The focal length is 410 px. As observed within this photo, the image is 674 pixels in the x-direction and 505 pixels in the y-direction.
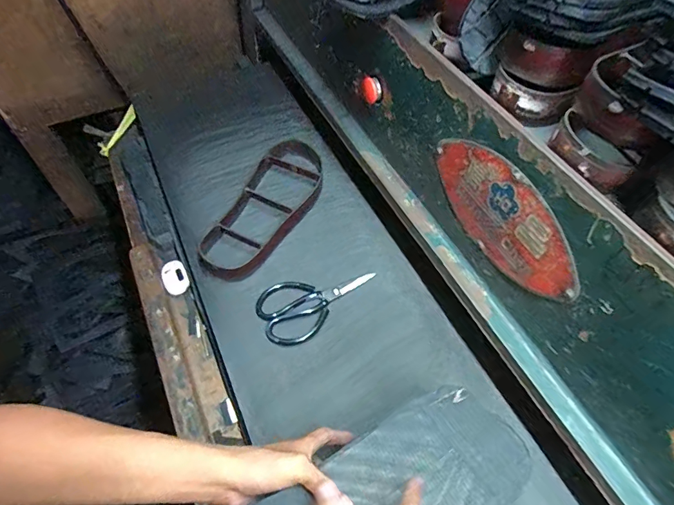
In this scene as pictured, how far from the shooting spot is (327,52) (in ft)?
2.460

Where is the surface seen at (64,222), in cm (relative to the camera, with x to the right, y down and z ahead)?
(-88.9, -9.8, 135.5)

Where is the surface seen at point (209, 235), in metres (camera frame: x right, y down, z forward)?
(-0.210, -0.028, 0.681)

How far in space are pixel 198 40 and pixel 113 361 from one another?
0.988 metres

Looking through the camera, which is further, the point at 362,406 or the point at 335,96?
the point at 335,96

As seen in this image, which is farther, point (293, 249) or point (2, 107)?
point (2, 107)

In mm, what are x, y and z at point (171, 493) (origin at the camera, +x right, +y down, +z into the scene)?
(-151, 220, 379)

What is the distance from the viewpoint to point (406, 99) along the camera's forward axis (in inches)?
22.30

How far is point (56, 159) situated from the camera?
1.248 meters

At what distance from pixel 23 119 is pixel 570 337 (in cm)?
136.0

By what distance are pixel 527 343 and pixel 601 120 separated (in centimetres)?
26.5

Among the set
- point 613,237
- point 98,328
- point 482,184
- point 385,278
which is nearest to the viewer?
point 613,237

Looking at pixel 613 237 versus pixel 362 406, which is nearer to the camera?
pixel 613 237

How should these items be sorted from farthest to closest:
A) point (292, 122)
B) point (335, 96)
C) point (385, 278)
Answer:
point (292, 122) > point (335, 96) > point (385, 278)

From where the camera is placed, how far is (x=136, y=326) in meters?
1.277

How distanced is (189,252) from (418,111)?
16.74 inches

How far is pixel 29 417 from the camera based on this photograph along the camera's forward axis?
368 mm

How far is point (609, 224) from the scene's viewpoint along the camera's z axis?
35.7 cm

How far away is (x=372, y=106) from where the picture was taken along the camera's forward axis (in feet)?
2.121

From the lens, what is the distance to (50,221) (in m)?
1.333

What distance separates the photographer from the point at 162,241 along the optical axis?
755mm

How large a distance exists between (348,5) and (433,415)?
0.496m

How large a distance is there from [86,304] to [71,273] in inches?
4.52
